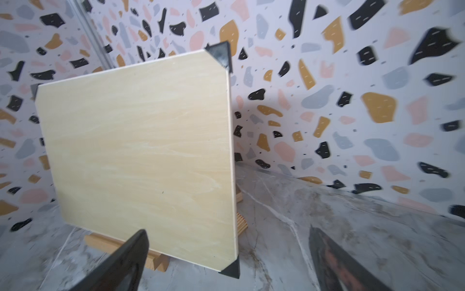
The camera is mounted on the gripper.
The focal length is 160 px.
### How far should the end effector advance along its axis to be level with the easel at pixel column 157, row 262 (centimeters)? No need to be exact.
11 cm

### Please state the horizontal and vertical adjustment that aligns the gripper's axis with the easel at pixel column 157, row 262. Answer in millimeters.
left 128 mm / down 214 mm

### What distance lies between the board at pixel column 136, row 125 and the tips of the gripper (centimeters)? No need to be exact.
23 cm

